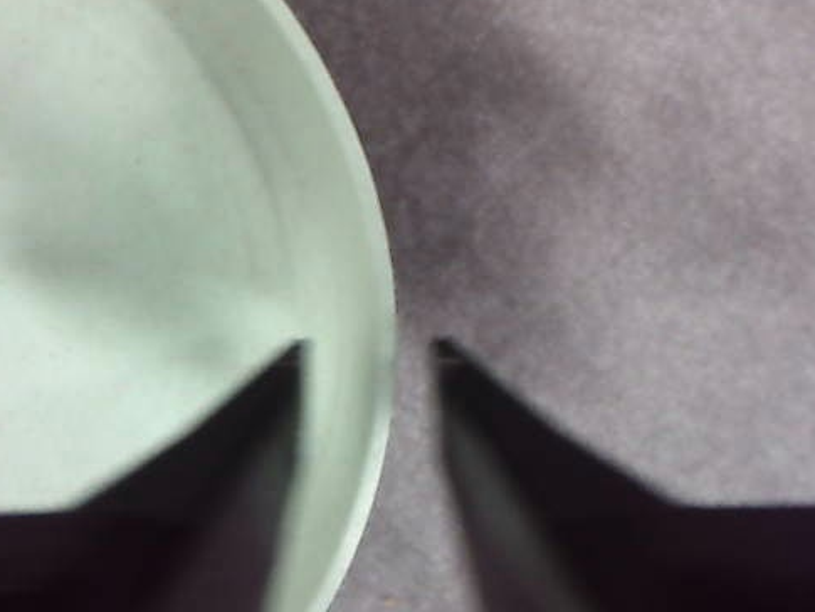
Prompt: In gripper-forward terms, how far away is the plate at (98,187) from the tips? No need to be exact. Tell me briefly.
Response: 3 centimeters along the approach axis.

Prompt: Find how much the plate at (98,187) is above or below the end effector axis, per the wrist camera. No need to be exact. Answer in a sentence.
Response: Offset is 2 centimeters up.

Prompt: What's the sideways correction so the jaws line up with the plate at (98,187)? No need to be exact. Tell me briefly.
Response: 6 centimeters to the left, roughly.

